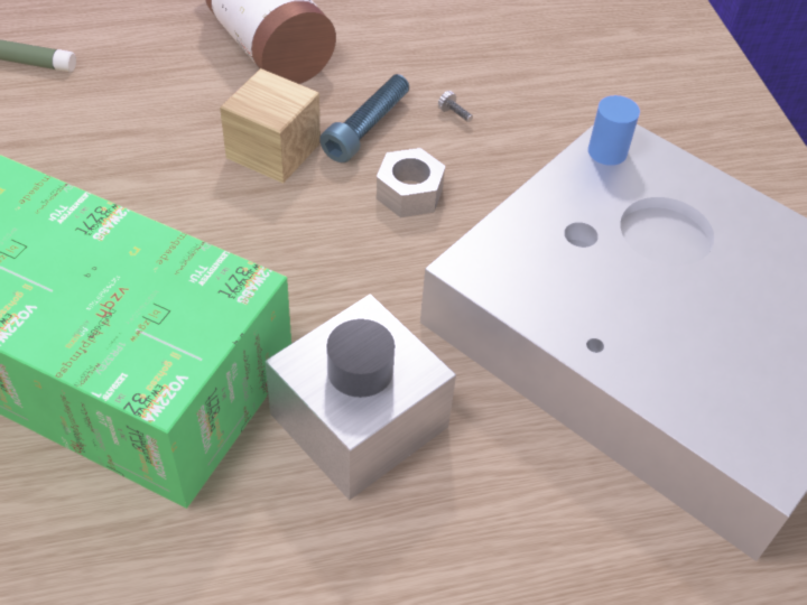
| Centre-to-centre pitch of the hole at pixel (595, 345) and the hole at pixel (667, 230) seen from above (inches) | 3.8 |
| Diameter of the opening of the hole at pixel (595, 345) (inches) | 0.4 |
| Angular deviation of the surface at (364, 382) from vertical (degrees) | 0 |
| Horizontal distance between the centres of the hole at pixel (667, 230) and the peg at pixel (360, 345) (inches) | 7.9 |
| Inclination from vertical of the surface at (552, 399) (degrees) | 0 |
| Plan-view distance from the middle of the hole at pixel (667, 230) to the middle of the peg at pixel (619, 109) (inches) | 2.7 |
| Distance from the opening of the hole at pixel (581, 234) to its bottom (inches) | 0.6 |
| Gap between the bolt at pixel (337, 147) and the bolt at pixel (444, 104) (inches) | 0.9 |
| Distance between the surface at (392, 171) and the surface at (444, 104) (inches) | 3.3 |
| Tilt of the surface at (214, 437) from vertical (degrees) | 0 |
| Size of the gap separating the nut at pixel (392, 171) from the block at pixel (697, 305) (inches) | 2.0 |
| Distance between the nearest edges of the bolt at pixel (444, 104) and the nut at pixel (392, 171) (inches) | 2.2 |
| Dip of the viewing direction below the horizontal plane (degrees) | 51 |
